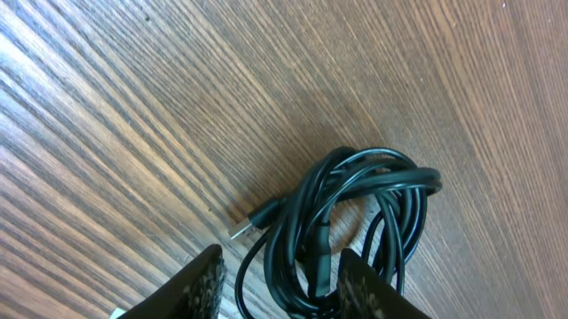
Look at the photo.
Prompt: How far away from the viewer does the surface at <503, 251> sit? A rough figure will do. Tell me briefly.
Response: From the lens, the surface at <503, 251> is about 22 centimeters away.

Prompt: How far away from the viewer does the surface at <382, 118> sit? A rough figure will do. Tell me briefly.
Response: From the lens, the surface at <382, 118> is about 15 centimeters away.

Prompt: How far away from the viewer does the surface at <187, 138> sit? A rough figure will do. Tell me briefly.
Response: From the lens, the surface at <187, 138> is about 12 centimeters away.

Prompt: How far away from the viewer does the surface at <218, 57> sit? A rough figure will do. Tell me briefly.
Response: From the lens, the surface at <218, 57> is about 12 centimeters away.

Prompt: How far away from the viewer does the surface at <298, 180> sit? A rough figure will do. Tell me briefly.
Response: From the lens, the surface at <298, 180> is about 15 centimeters away.

